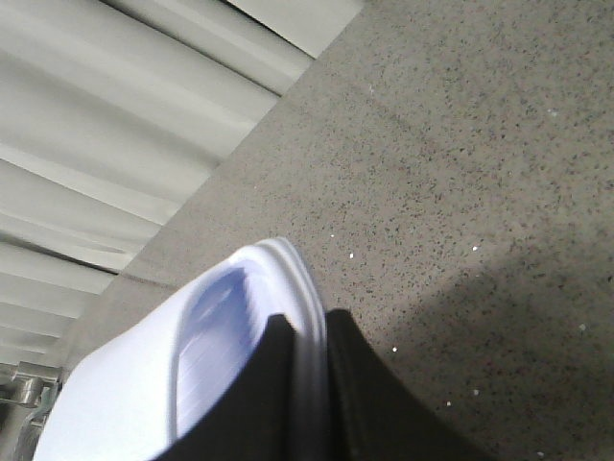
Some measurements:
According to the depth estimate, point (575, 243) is 0.25 metres from the camera.
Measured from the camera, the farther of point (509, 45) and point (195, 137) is point (195, 137).
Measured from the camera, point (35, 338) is 1.23 metres away.
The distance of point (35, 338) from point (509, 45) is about 1.31 metres.
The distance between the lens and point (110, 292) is 1.01 metres.
